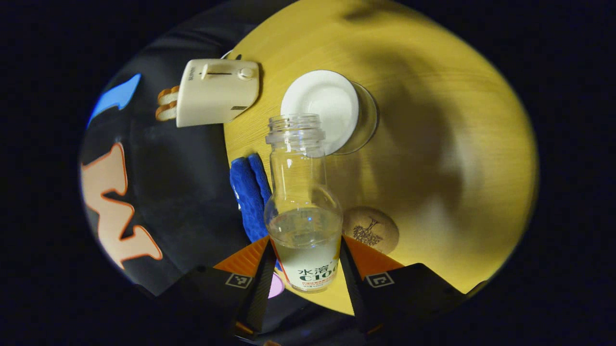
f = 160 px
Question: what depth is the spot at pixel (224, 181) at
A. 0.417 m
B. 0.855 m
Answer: A

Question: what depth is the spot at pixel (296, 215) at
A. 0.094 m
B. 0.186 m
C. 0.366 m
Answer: A

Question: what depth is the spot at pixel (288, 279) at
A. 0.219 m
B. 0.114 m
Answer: B

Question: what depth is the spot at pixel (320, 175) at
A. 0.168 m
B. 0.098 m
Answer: B

